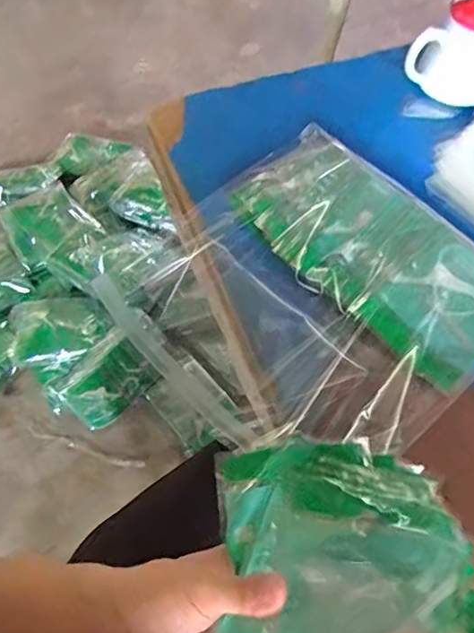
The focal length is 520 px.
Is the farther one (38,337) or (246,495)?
(38,337)

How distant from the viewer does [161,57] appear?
5.507ft

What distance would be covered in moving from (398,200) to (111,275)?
742 millimetres

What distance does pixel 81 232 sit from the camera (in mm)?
1198

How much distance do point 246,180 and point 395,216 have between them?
5.95 inches

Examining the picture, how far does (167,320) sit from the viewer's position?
117.8cm

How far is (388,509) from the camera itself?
0.34 metres

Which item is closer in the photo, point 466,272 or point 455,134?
point 466,272

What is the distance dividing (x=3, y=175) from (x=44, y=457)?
76.3cm

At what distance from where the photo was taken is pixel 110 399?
112.0cm

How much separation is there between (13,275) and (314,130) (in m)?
0.92

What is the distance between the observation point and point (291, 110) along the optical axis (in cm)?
60.3

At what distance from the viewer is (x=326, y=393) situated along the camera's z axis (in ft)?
1.42

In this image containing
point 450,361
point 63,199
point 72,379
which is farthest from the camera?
point 63,199

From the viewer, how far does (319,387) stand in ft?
1.42

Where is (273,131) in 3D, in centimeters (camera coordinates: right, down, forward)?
(3.9, -20.2, 57.9)

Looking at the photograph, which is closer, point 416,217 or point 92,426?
point 416,217

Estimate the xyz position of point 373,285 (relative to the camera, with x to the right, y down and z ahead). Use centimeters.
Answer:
(12.3, -2.8, 48.3)

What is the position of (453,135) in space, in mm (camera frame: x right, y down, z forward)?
(237, -198, 592)

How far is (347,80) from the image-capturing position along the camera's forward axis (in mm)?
641

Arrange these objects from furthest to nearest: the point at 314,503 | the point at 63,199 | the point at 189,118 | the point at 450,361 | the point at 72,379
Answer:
the point at 63,199, the point at 72,379, the point at 189,118, the point at 450,361, the point at 314,503

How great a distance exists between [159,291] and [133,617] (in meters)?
0.92

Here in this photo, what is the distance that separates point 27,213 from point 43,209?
0.05 m
